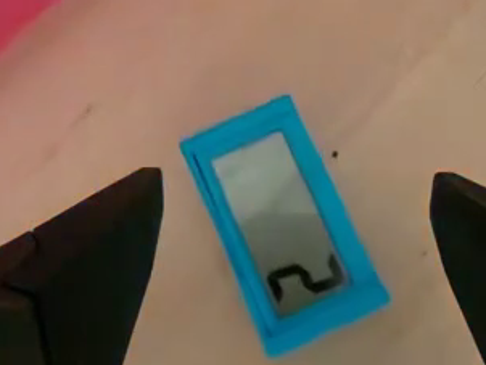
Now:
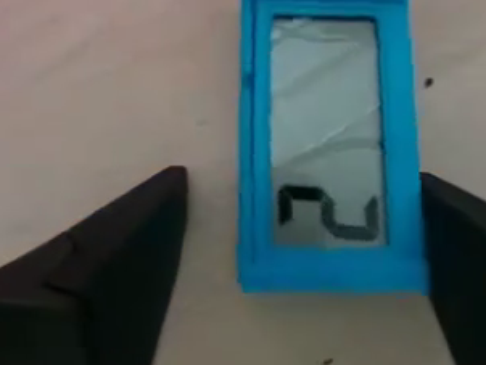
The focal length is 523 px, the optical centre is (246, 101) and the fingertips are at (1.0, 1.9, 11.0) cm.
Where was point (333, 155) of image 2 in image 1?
[293, 236]
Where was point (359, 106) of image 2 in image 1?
[294, 195]
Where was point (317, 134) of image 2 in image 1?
[276, 226]
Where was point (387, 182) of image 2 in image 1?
[334, 240]
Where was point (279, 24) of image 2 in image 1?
[216, 163]
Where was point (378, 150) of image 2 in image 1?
[320, 220]
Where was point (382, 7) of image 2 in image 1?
[281, 119]
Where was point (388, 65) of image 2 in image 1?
[301, 157]
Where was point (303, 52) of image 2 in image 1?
[241, 174]
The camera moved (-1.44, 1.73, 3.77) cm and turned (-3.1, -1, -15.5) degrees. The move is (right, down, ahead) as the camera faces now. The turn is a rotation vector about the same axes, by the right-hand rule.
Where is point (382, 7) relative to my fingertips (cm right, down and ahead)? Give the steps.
Match in image 1: (281, 119)
Lens distortion: small
Corrected for the turn = (281, 119) rotated by (3.1, 1, 15.5) degrees = (288, 101)
Shift in x = 288 - 382 = -94 px
Pixels from centre = 288 - 246 = 42 px
Depth = (focal length · move right - pixels from centre · move ahead) / shift = (523 · (-1.44) - 42 · 3.77) / (-94) = (-753.12 - 158.34) / (-94) = -911.46 / (-94) = 9.7 cm
Right of the camera = (x - centre x) · depth / focal length = (382 - 246) · 9.7 / 523 = 2.5 cm
Down from the camera = (y - centre y) · depth / focal length = (7 - 101) · 9.7 / 523 = -1.7 cm
Offset = (right, down, depth) - fingertips = (2.5, -1.7, 9.7) - (1.0, 1.9, 11.0) = (1.5, -3.6, -1.3) cm
Is that point where the fingertips would close? no
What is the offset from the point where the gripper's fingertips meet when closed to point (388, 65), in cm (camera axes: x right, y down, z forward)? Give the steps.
Match in image 1: (301, 157)
Lens distortion: small
Corrected for the turn = (301, 157) rotated by (3.1, 1, 15.5) degrees = (297, 143)
Shift in x = 297 - 388 = -91 px
Pixels from centre = 297 - 246 = 51 px
Depth = (focal length · move right - pixels from centre · move ahead) / shift = (523 · (-1.44) - 51 · 3.77) / (-91) = (-753.12 - 192.27) / (-91) = -945.39 / (-91) = 10.4 cm
Right of the camera = (x - centre x) · depth / focal length = (388 - 246) · 10.4 / 523 = 2.8 cm
Down from the camera = (y - centre y) · depth / focal length = (65 - 101) · 10.4 / 523 = -0.7 cm
Offset = (right, down, depth) - fingertips = (2.8, -0.7, 10.4) - (1.0, 1.9, 11.0) = (1.8, -2.6, -0.6) cm
Is that point where the fingertips would close? no
